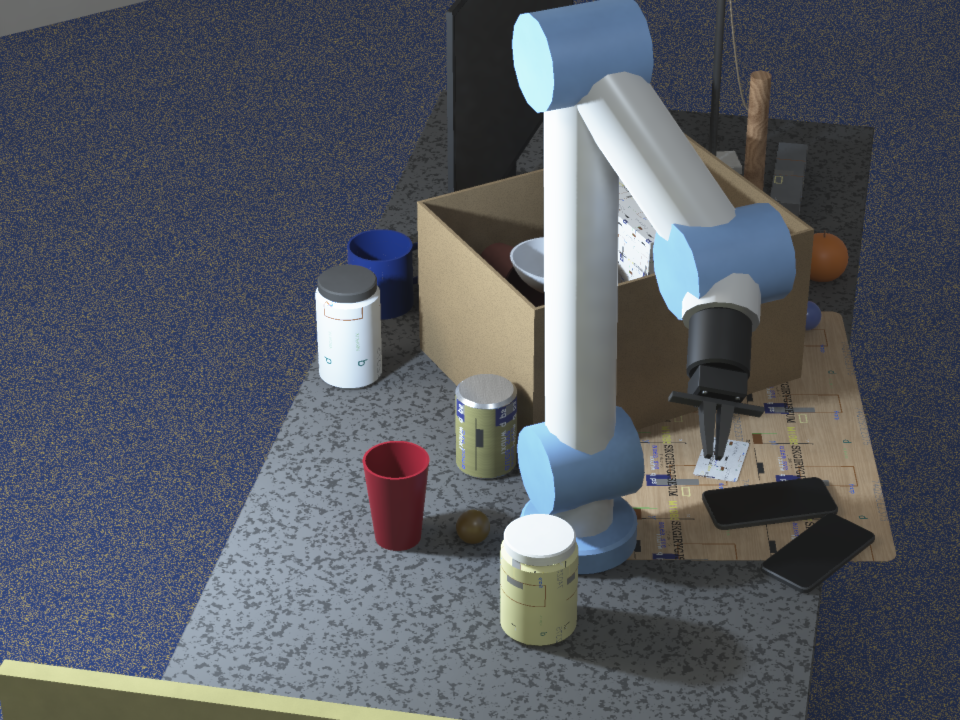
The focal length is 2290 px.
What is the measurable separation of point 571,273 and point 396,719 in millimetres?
652

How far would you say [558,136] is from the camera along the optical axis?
236.6 cm

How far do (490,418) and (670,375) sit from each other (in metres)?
0.26

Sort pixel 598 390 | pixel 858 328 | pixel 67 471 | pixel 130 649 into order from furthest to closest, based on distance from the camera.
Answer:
pixel 858 328, pixel 67 471, pixel 130 649, pixel 598 390

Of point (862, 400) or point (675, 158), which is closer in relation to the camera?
point (675, 158)

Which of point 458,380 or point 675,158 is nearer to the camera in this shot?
point 675,158

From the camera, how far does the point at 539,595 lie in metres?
2.46

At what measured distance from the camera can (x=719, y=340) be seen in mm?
2290

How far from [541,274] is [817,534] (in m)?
0.49

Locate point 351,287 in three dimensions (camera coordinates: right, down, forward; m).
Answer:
(-0.161, -0.091, 2.870)

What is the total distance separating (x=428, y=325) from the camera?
2.97 meters

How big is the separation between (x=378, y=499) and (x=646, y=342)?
410mm

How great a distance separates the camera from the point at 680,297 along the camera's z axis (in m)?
2.35

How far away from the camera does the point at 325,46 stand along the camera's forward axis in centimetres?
527.1

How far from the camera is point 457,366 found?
2.92 meters

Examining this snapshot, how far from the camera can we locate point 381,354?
294.6 centimetres

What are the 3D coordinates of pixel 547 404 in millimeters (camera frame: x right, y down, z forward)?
(75, 50, 2554)
